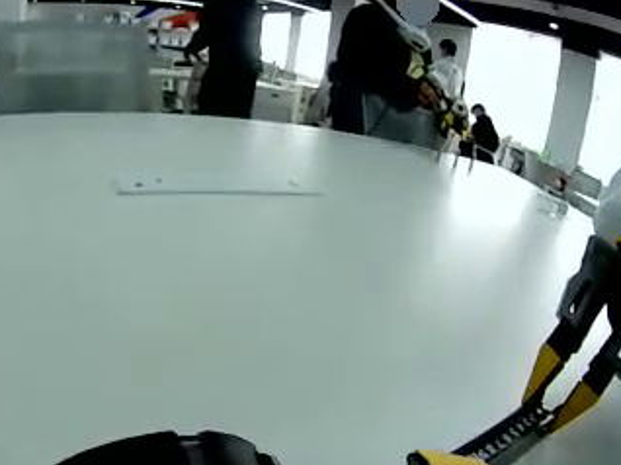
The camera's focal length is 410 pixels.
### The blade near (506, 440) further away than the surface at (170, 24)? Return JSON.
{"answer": false}

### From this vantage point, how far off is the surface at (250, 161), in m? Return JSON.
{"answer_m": 0.709}

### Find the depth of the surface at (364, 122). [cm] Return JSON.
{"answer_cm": 148.8}

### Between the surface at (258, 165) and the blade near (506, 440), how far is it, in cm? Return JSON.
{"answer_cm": 57.7}

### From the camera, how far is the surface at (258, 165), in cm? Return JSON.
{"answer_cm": 69.8}

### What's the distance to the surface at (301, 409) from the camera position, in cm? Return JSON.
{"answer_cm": 22.1}

